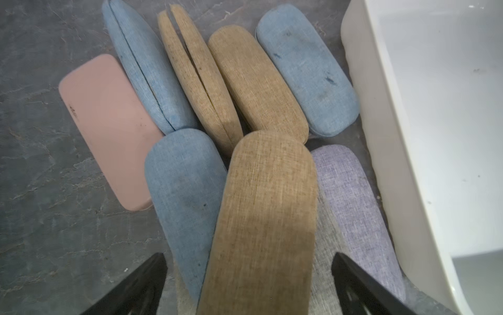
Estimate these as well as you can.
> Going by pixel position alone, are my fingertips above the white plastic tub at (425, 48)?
no
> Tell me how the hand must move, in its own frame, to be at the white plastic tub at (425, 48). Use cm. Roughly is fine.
24cm right; 11cm up; 21cm forward
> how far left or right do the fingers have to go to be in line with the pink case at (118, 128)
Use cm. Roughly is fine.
13cm left
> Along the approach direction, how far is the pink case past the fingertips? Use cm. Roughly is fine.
around 11cm
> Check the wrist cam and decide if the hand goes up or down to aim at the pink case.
up
